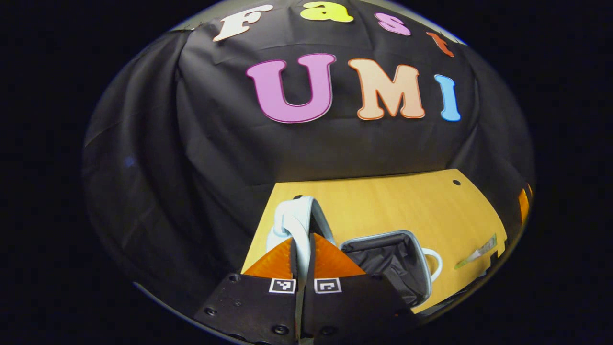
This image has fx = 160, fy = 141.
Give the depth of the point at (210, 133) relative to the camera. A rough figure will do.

approximately 23in

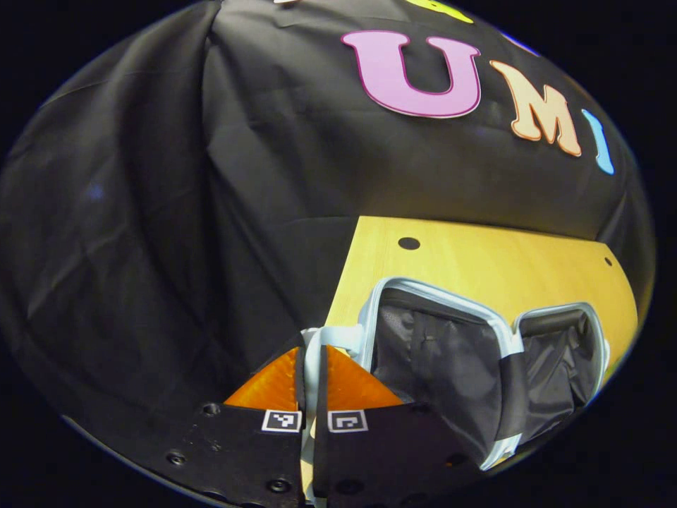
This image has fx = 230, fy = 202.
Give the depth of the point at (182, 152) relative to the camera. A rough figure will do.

approximately 14in

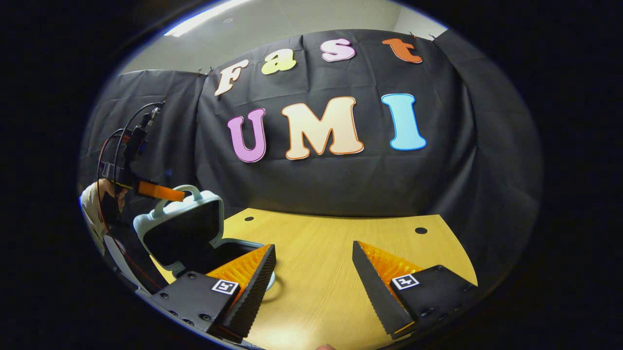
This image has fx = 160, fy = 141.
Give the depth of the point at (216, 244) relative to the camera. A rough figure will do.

approximately 17in

